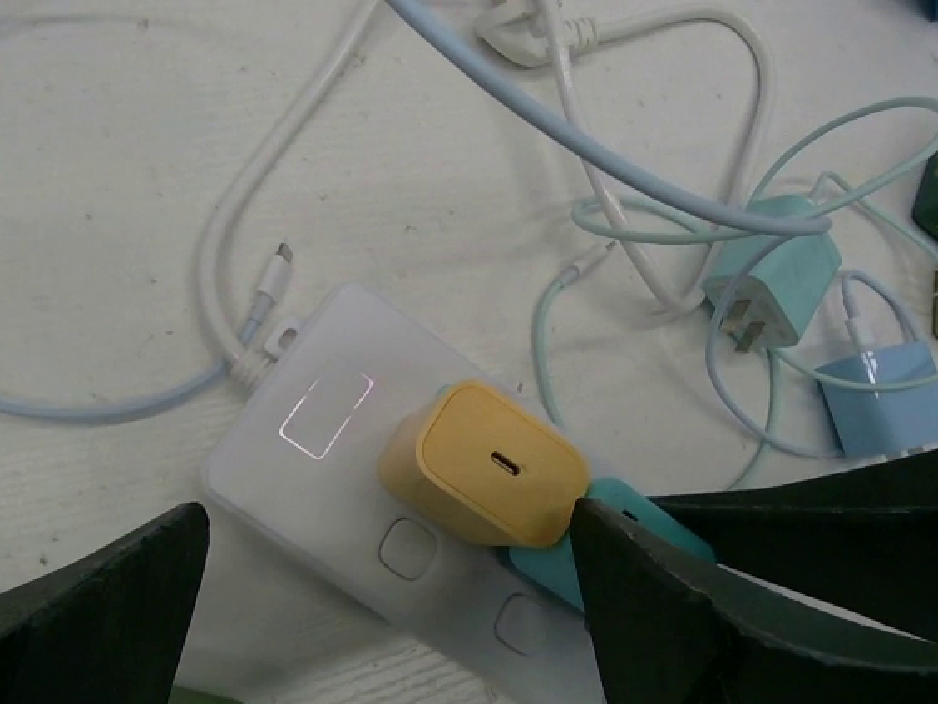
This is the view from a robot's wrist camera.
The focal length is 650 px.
Which has fewer pixel columns between it and the image's left edge: the yellow plug @ (x=473, y=461) or the white power strip @ (x=291, y=466)?
Answer:
the white power strip
Nudge the yellow plug @ (x=473, y=461) a little leftward in the picture: are the white power strip @ (x=291, y=466) and the yellow plug @ (x=473, y=461) then further apart or closer together?
Answer:
closer together
